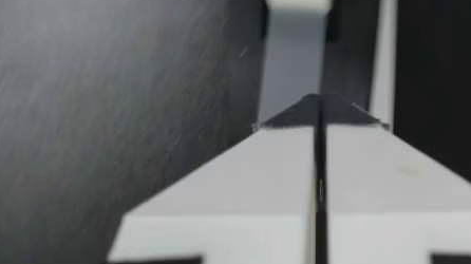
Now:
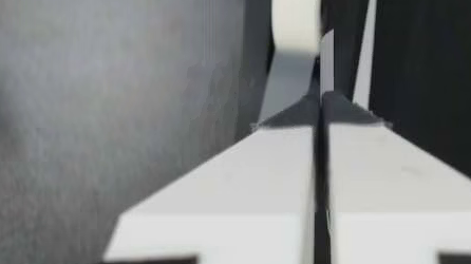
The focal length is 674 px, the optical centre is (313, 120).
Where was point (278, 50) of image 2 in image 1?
[275, 7]
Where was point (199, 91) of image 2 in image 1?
[172, 55]
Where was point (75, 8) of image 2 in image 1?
out of view
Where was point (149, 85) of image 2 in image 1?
[109, 49]
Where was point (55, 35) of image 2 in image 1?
out of view
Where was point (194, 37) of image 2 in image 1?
out of view
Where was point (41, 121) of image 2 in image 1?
out of view
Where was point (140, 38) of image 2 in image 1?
out of view
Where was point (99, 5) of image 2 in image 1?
out of view
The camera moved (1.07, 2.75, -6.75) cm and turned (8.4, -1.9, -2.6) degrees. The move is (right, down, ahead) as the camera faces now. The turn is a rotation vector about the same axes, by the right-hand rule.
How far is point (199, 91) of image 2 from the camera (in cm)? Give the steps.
Match in image 1: (172, 55)
Lens distortion: small
Corrected for the turn = (172, 55) rotated by (-8.4, 1.9, 2.6) degrees = (197, 148)
Disparity in y = 148 − 91 = 57 px
Pixels from centre = 148 − 120 = 28 px
Depth = (focal length × move down − pixels from centre × move ahead) / disparity = (674 × 2.75 − 28 × (-6.75)) / 57 = (1853.5 − (-189)) / 57 = 2042.5 / 57 = 35.8 cm
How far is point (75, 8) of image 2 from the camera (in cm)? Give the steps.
Match in image 1: out of view, so can't triangulate
Depth by eye ≈ 36.7 cm
